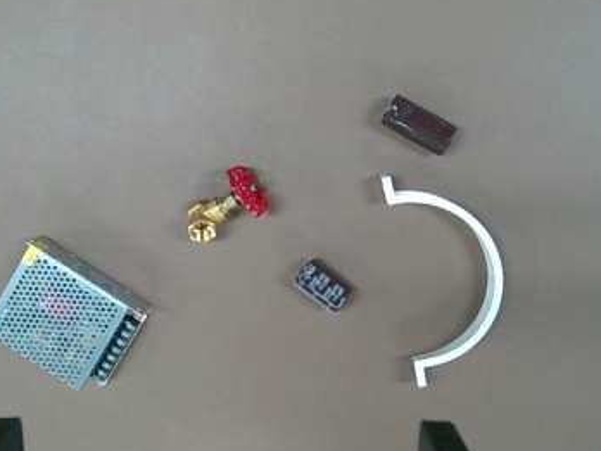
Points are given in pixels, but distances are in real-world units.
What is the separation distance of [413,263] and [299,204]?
0.120m

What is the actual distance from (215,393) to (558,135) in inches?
15.96

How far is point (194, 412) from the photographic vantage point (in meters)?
0.667

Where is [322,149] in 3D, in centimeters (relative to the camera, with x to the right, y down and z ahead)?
(1.9, -7.1, 62.5)

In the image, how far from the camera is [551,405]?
653 millimetres

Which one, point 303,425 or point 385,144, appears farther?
point 303,425

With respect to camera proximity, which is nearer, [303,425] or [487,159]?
[487,159]

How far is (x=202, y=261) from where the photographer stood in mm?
644

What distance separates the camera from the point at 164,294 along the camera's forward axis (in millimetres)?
650

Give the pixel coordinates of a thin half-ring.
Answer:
(493, 277)

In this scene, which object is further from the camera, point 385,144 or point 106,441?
point 106,441

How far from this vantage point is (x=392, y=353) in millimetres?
651

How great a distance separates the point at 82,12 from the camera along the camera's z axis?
0.613 metres

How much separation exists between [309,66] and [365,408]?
1.087 feet

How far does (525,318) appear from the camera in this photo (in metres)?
0.641

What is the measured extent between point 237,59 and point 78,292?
0.264 meters

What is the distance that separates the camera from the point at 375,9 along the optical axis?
0.605 m

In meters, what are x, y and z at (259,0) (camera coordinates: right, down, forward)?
(-0.038, -0.206, 0.607)
